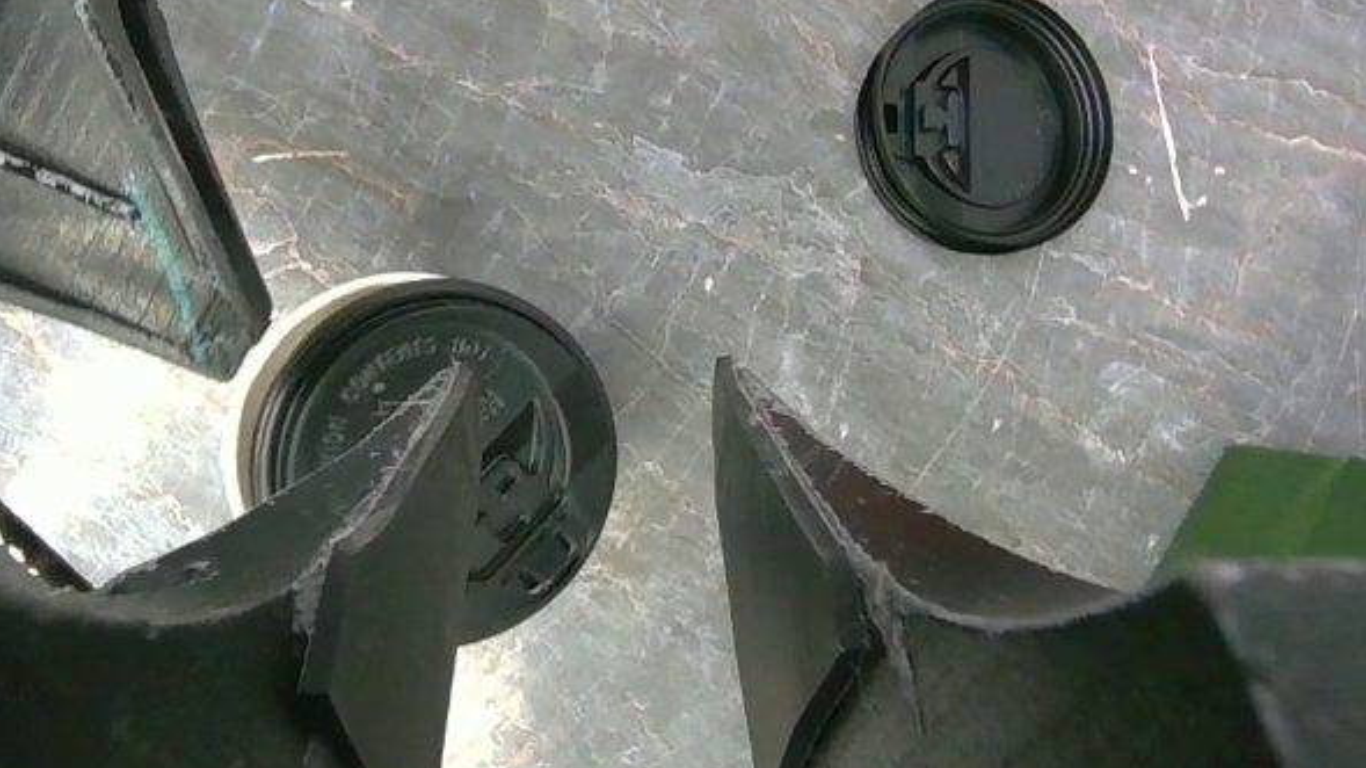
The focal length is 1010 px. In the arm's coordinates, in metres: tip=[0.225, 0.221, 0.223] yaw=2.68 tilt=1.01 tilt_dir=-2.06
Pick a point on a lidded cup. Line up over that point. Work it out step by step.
Lidded cup: at (550, 411)
Going straight down, the gripper lands at: (576, 392)
Gap right in the image ≈ -0.006 m
Gap up in the image ≈ -0.005 m
Image right, in the arm's axes = (cos(yaw), sin(yaw)) = (cos(2.68), sin(2.68)) = (-0.895, 0.445)
Image up, in the arm's axes = (-sin(yaw), cos(yaw)) = (-0.445, -0.895)
Move = gap right · image right + gap up · image up = -0.006 · (-0.895, 0.445) + (-0.005) · (-0.445, -0.895) = (0.008, 0.002) m
Target = tip + move = (0.225, 0.221) + (0.008, 0.002) = (0.233, 0.223) m
Distance to move = √(0.008² + 0.002²) = 0.008 m
Lined up before the move (within 0.02 m)? 0.008 < 0.02, so yes
